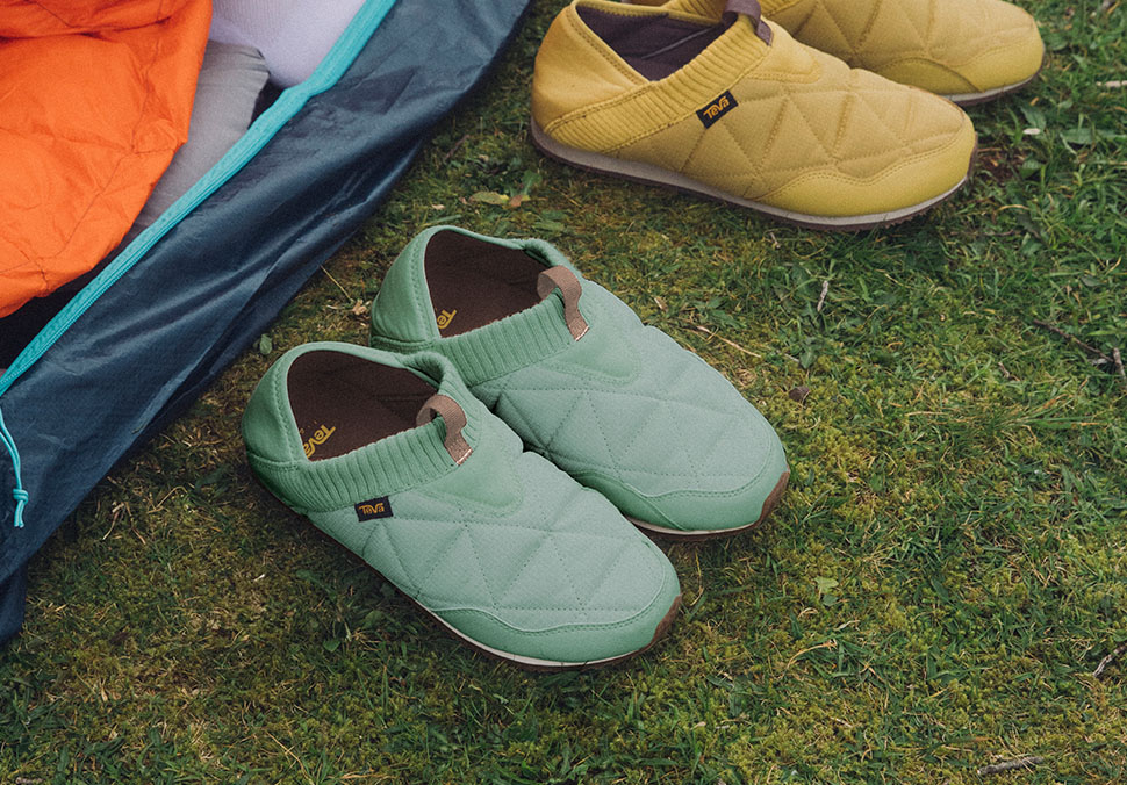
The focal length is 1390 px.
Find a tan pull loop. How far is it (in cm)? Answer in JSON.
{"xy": [568, 295], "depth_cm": 75.3}
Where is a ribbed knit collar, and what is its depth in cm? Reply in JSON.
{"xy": [377, 456], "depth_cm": 72.8}
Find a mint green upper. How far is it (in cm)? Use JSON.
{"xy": [473, 524], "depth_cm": 73.9}
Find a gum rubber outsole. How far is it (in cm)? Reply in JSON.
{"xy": [717, 195], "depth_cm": 90.3}
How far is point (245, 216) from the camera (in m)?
0.803
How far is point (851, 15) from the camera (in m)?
0.906
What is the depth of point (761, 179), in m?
0.879
